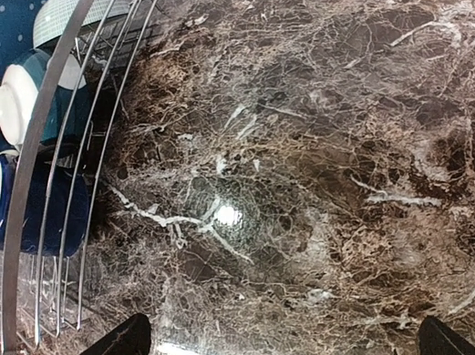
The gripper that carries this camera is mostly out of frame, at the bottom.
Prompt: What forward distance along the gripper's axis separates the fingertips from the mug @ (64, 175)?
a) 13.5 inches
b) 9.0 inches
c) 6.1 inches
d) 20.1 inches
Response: c

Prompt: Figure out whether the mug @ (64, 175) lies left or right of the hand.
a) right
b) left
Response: b

